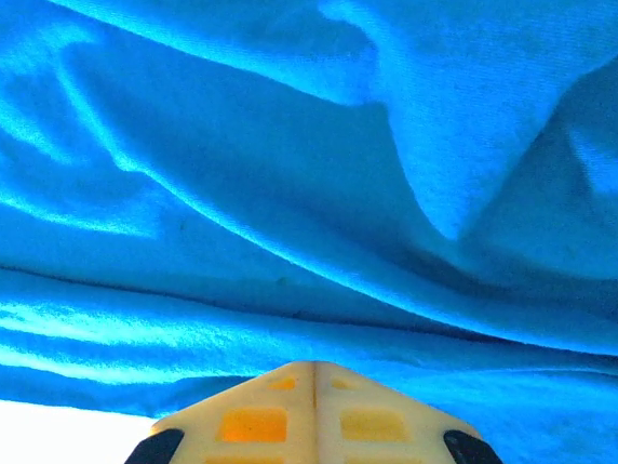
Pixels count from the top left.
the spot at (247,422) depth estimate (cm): 7.3
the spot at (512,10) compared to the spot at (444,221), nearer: spot at (512,10)
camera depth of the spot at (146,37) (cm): 12.8
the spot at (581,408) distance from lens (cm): 13.5
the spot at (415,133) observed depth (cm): 11.3
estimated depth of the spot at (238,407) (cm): 7.2
